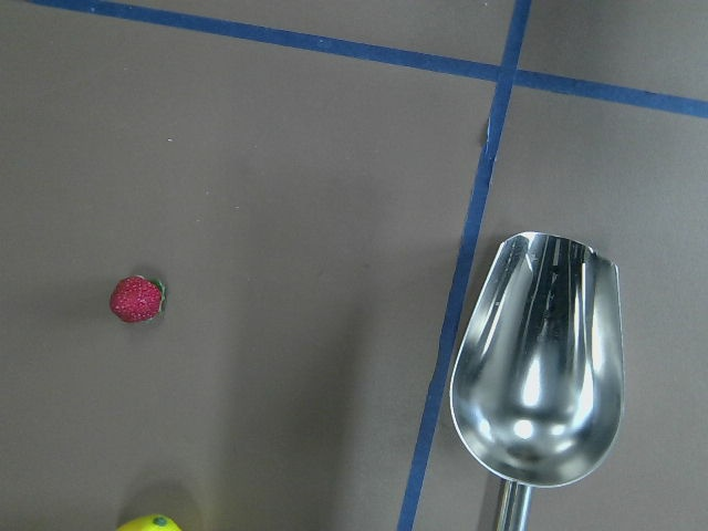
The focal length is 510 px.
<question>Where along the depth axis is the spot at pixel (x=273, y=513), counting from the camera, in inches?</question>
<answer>14.0 in</answer>
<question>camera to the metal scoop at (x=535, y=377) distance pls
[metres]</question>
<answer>0.310 m</answer>
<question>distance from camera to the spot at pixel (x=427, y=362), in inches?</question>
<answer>13.3 in</answer>
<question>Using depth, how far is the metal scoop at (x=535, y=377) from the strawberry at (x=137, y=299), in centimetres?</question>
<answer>25.7 cm</answer>
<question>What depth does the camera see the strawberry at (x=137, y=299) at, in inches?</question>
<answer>13.2 in</answer>
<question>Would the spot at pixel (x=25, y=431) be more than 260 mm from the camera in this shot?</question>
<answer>yep</answer>
